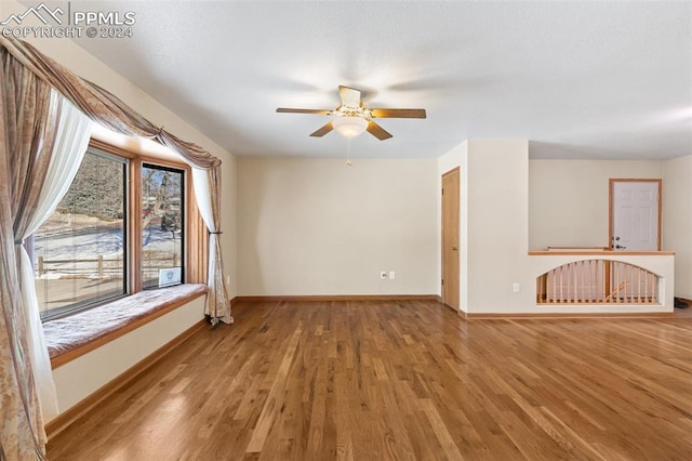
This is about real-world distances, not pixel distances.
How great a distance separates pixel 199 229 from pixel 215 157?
3.20 feet

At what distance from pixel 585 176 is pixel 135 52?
21.9 feet

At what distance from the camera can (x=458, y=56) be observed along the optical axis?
217 centimetres

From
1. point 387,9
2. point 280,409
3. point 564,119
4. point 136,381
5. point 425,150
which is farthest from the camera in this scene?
point 425,150

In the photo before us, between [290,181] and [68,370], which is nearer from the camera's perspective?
[68,370]

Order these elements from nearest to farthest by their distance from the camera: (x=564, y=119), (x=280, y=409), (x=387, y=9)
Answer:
(x=387, y=9), (x=280, y=409), (x=564, y=119)

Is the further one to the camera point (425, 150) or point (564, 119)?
point (425, 150)

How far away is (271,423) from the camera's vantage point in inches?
77.9

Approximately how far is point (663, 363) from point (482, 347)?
1560mm

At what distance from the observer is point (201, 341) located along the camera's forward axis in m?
3.45

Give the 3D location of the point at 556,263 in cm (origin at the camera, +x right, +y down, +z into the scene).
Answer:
(296, 46, 439)

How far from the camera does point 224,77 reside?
97.2 inches

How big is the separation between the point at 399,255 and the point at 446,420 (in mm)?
3567

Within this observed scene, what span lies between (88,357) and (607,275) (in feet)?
22.3

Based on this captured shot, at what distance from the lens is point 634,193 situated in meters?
5.62

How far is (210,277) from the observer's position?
13.3 feet

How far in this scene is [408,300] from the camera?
540 centimetres

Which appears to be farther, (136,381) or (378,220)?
(378,220)

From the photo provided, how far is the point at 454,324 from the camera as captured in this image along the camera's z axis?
163 inches

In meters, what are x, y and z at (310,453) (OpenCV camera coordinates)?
(-0.19, 1.22, 1.71)

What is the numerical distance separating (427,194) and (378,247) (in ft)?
4.17

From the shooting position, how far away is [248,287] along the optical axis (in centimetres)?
541

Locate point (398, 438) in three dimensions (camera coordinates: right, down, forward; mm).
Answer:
(308, 1222, 1828)
